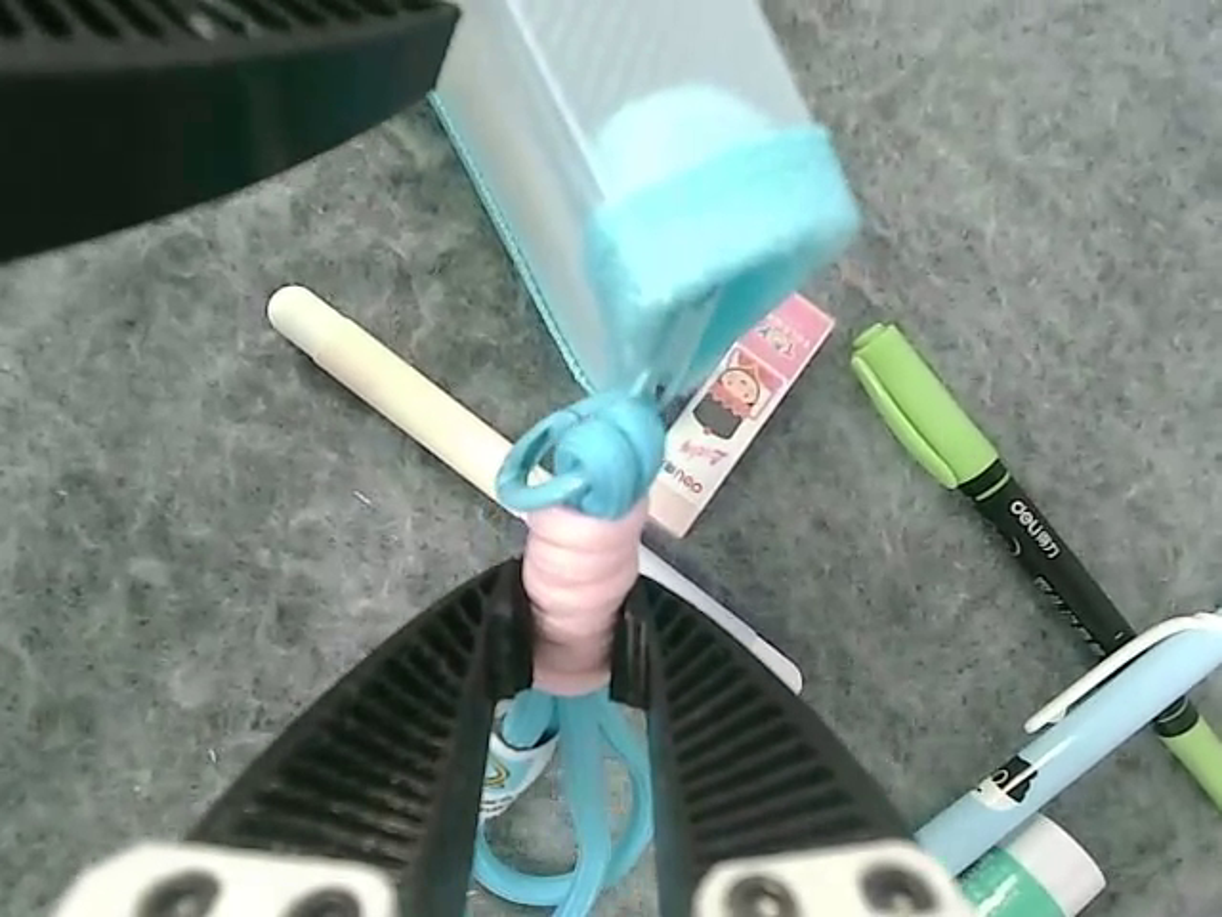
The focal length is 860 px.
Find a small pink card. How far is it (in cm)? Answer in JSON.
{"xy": [760, 367], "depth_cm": 19.2}
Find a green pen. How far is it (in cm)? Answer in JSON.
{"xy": [909, 396], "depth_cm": 19.8}
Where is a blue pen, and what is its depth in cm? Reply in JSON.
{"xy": [1096, 726], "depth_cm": 18.7}
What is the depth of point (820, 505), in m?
0.202
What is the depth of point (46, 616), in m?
0.187
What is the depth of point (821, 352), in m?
0.206
